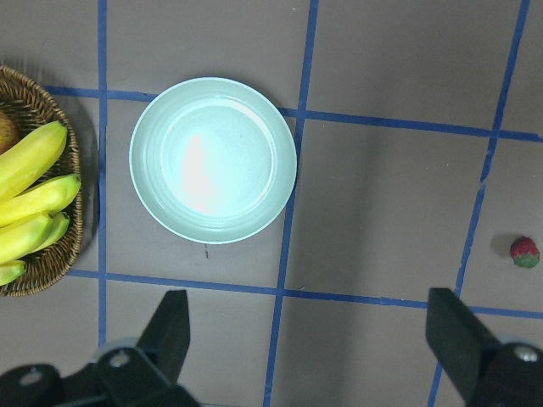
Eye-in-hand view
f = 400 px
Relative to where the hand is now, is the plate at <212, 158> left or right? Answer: left
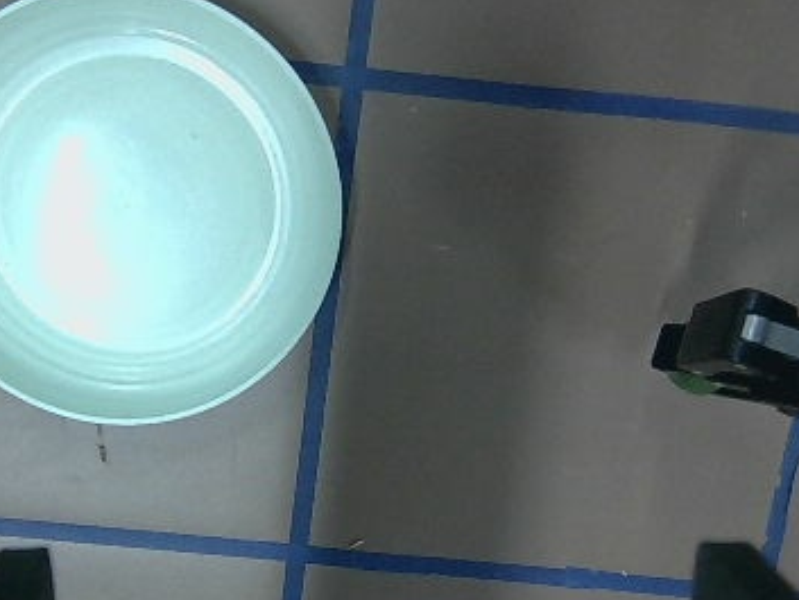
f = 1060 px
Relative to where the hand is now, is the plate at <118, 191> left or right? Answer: left
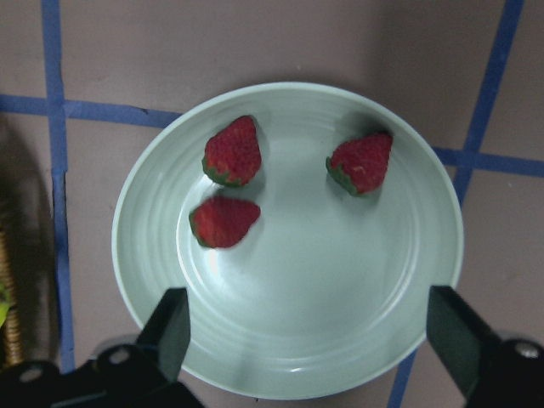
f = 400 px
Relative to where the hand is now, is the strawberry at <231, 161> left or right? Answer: left
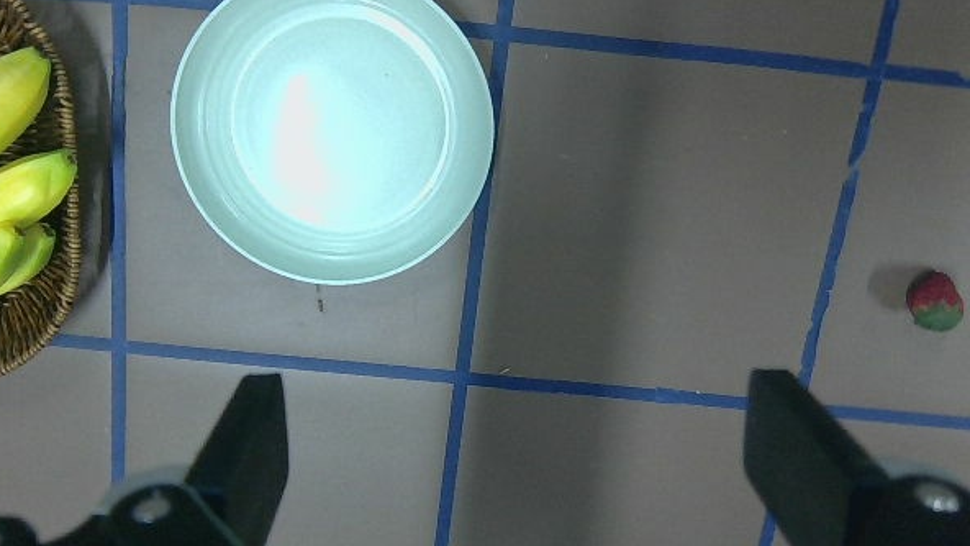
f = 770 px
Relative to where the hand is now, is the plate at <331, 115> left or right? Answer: left
